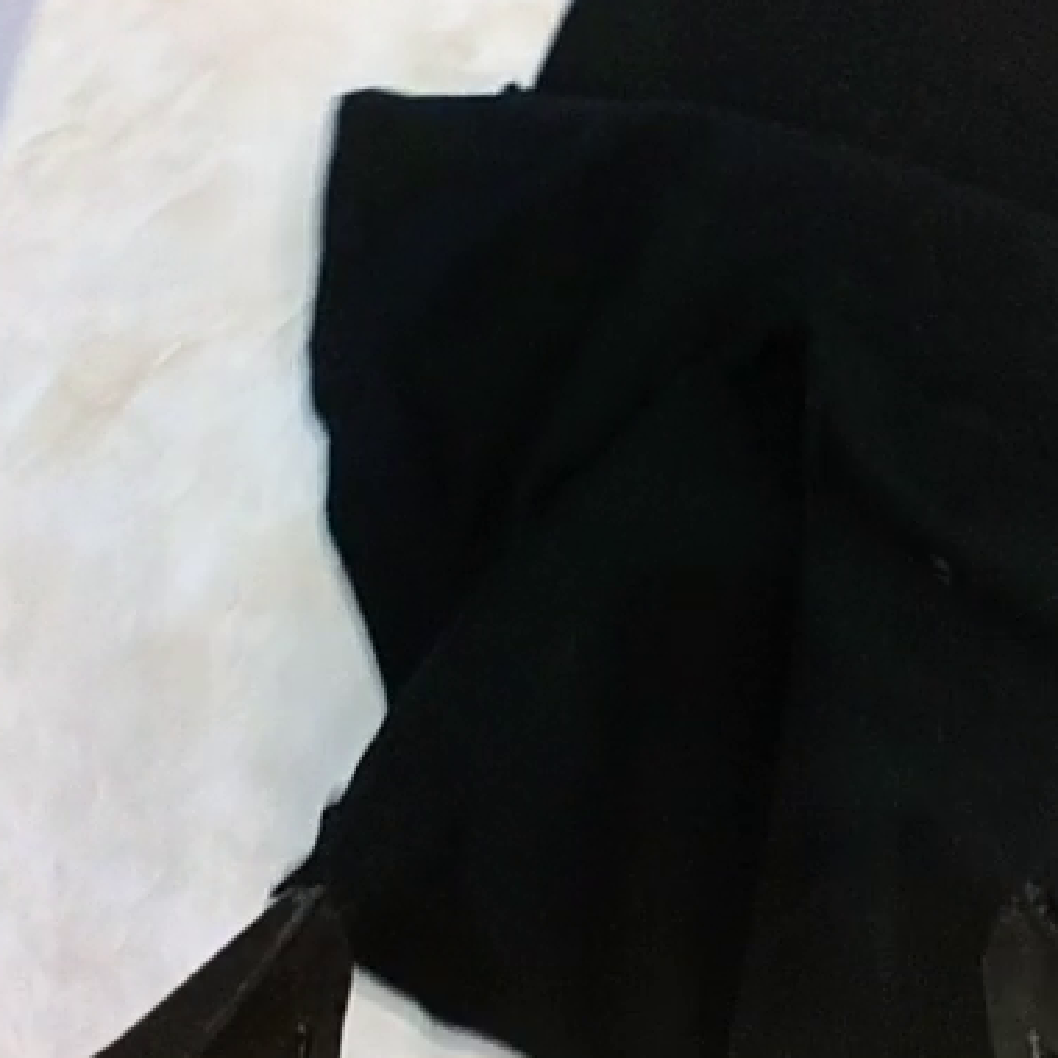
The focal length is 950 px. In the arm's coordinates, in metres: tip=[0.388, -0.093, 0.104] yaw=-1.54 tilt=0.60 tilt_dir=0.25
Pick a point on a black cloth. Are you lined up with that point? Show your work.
Black cloth: pixel (939, 421)
Going straight down, the gripper lands at: (733, 794)
Offset right in the image ≈ 0.041 m
Offset up in the image ≈ 0.073 m
Image right, in the arm's axes = (cos(yaw), sin(yaw)) = (cos(-1.54), sin(-1.54)) = (0.031, -1.000)
Image up, in the arm's axes = (-sin(yaw), cos(yaw)) = (1.000, 0.031)
Move = offset right · image right + offset up · image up = 0.041 · (0.031, -1.000) + 0.073 · (1.000, 0.031) = (0.074, -0.039) m
Target = tip + move = (0.388, -0.093) + (0.074, -0.039) = (0.462, -0.132) m
Length of the move = √(0.074² + (-0.039)²) = 0.084 m
Lined up (within 0.02 m)? 0.084 ≥ 0.02, so no
